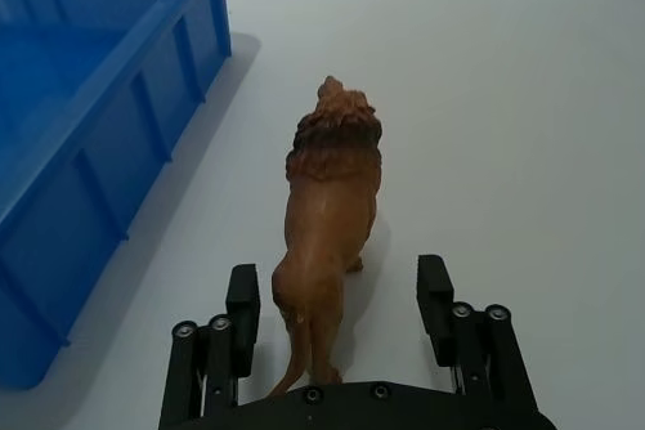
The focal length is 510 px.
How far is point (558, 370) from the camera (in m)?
0.176
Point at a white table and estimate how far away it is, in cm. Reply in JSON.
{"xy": [583, 97], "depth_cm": 28.5}
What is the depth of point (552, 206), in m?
0.229
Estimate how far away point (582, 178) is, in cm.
24.1
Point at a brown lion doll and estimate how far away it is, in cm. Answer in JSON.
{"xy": [326, 188], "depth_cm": 16.5}
